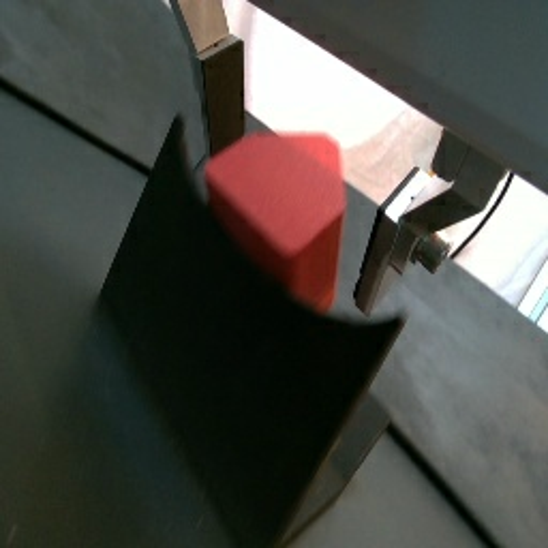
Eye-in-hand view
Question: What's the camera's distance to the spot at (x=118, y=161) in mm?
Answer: around 393 millimeters

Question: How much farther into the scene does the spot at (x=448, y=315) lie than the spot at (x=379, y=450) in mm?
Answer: around 107 millimeters

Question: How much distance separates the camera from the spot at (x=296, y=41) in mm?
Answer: around 699 millimeters

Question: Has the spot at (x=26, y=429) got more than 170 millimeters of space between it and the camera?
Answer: no

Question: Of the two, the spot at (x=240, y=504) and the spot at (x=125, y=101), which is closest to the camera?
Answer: the spot at (x=240, y=504)

